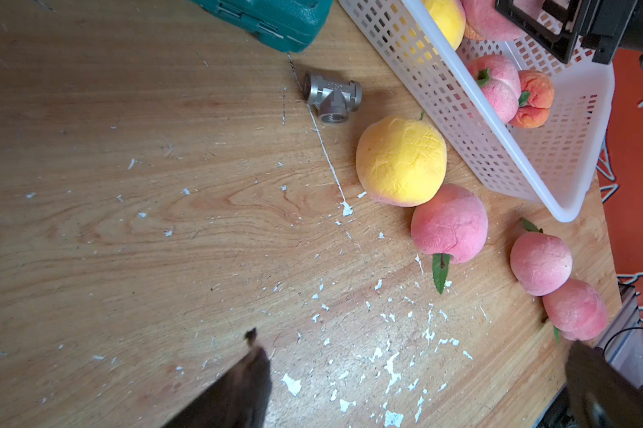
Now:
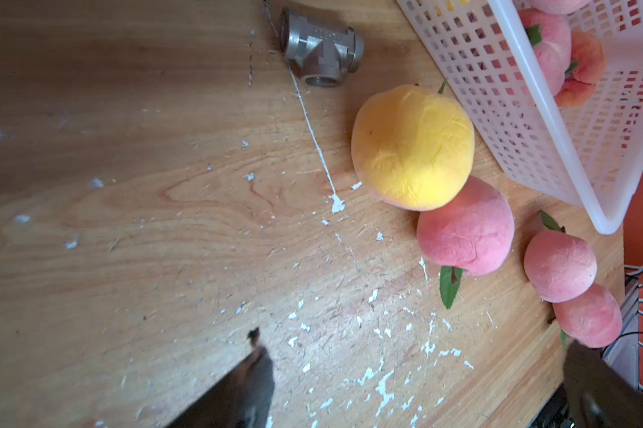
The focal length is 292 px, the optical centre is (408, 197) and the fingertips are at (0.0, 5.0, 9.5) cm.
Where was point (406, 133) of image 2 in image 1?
[394, 146]
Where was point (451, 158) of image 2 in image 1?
[427, 162]
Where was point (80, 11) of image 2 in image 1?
[182, 84]
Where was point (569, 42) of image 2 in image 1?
[516, 77]
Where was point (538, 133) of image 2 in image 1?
[497, 146]
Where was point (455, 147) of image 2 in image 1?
[430, 154]
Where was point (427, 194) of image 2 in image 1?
[412, 190]
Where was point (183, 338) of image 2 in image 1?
[236, 307]
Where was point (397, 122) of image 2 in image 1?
[387, 139]
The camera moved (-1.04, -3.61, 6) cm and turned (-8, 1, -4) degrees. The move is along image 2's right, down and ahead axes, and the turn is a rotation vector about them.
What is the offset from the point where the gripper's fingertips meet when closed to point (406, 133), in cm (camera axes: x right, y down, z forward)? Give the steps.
In image 1: (394, 146)
Lens distortion: small
Without the rotation = (394, 146) rotated by (8, -1, 4) degrees = (393, 102)
Shift in y = 102 - 133 = -31 px
Pixels from centre = 102 - 197 = -95 px
Depth = (focal length * move down - pixels from centre * move ahead) / shift = (292 * (-3.61) - (-95) * 6) / (-31) = (-1054.12 - (-570)) / (-31) = -484.12 / (-31) = 15.6 cm
Right of the camera ~ -0.1 cm
Down from the camera ~ -3.2 cm
From the fingertips = (right, down, depth) - fingertips = (-0.1, -3.2, 15.6) - (0.0, 5.0, 9.5) = (-0.1, -8.2, 6.1) cm
Would the fingertips close on that exact spot? no
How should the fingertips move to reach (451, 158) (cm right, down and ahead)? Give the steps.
In image 1: (427, 162)
Lens distortion: small
Without the rotation = (427, 162) rotated by (8, -1, 4) degrees = (426, 121)
Shift in y = 121 - 158 = -37 px
Pixels from centre = 121 - 197 = -76 px
Depth = (focal length * move down - pixels from centre * move ahead) / shift = (292 * (-3.61) - (-76) * 6) / (-37) = (-1054.12 - (-456)) / (-37) = -598.12 / (-37) = 16.2 cm
Right of the camera ~ 2.4 cm
Down from the camera ~ -2.0 cm
From the fingertips = (right, down, depth) - fingertips = (2.4, -2.0, 16.2) - (0.0, 5.0, 9.5) = (2.4, -7.0, 6.7) cm
Would the fingertips close on that exact spot? no
